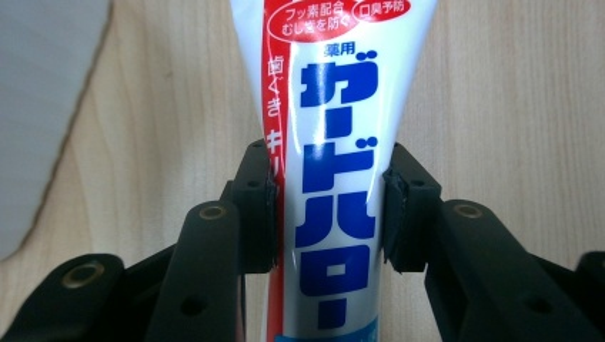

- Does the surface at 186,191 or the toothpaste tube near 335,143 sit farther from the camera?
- the surface at 186,191
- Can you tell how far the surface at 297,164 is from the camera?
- approx. 85 mm
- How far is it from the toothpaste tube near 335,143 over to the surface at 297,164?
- approx. 12 mm
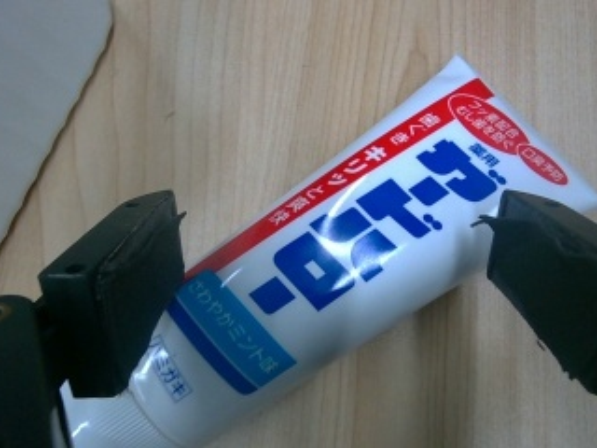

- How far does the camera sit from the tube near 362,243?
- approx. 102 mm
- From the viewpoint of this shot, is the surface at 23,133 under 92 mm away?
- no
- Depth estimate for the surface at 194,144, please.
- approx. 142 mm
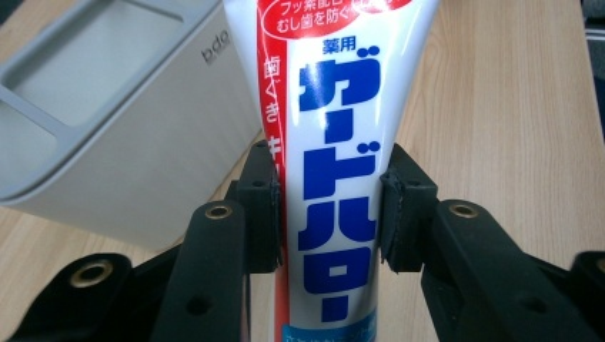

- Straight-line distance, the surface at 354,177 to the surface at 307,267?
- approx. 30 mm
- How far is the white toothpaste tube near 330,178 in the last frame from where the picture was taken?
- approx. 86 mm
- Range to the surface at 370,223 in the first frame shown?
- approx. 87 mm
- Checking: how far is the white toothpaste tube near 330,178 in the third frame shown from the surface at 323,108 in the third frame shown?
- approx. 19 mm
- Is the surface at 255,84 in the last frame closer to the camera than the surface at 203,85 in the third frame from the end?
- yes
